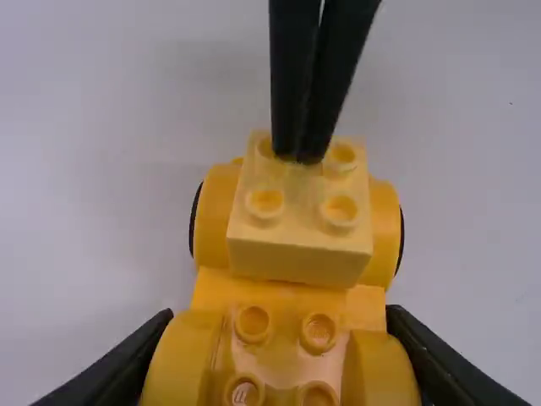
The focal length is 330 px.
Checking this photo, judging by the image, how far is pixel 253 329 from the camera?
0.263 ft

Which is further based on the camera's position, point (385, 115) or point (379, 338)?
point (385, 115)

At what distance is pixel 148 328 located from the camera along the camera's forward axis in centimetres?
7.9

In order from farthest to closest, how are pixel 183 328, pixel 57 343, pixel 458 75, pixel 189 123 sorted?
pixel 458 75 > pixel 189 123 > pixel 57 343 > pixel 183 328

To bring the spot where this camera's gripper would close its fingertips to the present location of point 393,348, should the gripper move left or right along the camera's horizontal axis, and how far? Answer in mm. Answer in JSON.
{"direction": "right", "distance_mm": 25}

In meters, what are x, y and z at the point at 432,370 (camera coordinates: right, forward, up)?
(0.030, 0.064, -0.032)

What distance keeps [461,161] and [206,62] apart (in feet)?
0.42

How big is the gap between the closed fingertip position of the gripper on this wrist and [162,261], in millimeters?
45

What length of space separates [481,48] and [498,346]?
0.521ft

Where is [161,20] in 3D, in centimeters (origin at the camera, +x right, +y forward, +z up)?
(-6.4, 18.0, 10.2)

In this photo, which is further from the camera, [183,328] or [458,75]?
[458,75]

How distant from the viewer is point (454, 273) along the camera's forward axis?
0.369 feet

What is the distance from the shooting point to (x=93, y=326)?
0.324 ft

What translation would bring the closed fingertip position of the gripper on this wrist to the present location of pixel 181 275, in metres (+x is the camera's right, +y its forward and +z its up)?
(-0.032, 0.013, 0.012)

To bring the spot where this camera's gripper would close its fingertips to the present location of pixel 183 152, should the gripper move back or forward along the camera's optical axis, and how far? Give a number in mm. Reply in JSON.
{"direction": "forward", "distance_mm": 39}

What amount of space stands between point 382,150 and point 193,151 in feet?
0.26

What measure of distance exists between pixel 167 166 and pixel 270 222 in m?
0.07

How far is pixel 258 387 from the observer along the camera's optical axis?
0.07 metres

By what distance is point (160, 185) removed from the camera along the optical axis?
4.94 inches

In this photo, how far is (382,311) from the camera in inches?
3.35

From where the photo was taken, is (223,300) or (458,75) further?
(458,75)

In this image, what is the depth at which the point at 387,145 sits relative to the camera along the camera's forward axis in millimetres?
141

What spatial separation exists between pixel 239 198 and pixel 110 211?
0.07m

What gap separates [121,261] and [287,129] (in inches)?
3.05

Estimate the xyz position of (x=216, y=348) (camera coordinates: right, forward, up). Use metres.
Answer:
(-0.014, 0.075, -0.033)

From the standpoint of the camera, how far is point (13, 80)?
0.15 m

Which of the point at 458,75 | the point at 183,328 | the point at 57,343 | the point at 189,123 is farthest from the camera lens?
the point at 458,75
